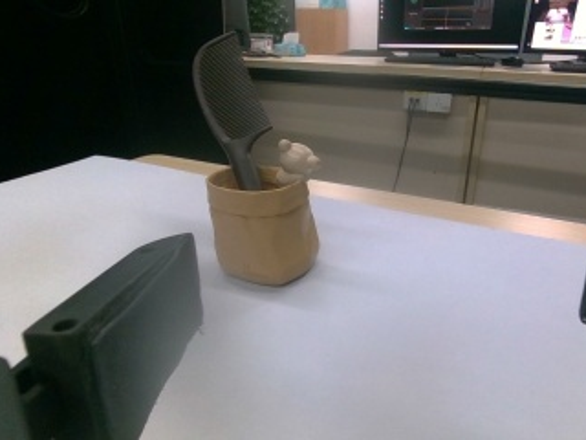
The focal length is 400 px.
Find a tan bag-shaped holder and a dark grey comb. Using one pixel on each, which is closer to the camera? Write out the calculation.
Tan bag-shaped holder: at (268, 242), depth ≈ 29.3 cm
Dark grey comb: at (237, 121), depth ≈ 33.3 cm
Comparison: 29.3 < 33.3
Closer to the camera: tan bag-shaped holder
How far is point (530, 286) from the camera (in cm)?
31.0
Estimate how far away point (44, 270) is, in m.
0.327
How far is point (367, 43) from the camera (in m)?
2.417
